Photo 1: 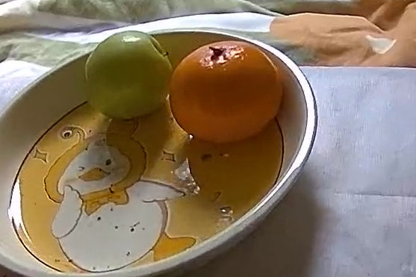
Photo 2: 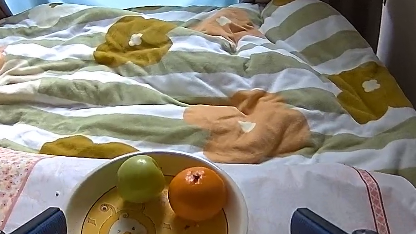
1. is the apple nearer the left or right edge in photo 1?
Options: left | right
left
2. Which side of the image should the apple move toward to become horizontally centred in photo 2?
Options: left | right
right
